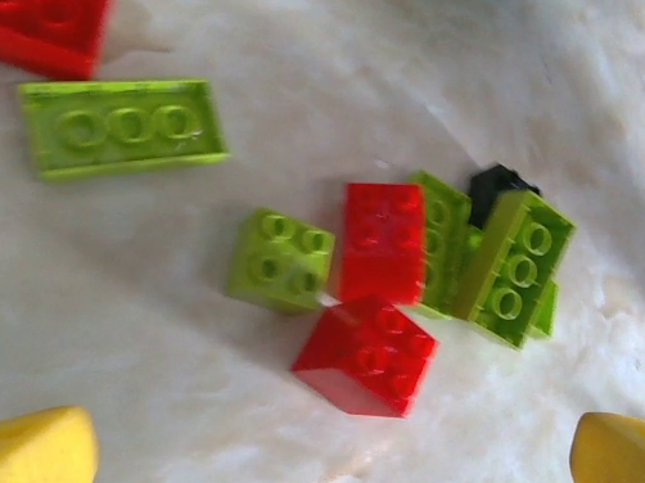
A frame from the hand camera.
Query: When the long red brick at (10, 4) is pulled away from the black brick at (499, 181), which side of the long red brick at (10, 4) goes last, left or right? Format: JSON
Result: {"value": "right"}
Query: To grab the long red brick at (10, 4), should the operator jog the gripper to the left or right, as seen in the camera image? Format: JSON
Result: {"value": "left"}
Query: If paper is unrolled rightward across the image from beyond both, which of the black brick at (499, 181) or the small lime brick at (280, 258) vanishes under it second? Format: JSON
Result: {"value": "the black brick"}
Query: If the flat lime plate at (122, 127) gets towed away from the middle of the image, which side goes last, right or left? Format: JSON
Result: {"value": "right"}
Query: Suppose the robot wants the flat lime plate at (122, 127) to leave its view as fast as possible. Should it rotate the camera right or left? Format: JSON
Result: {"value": "right"}
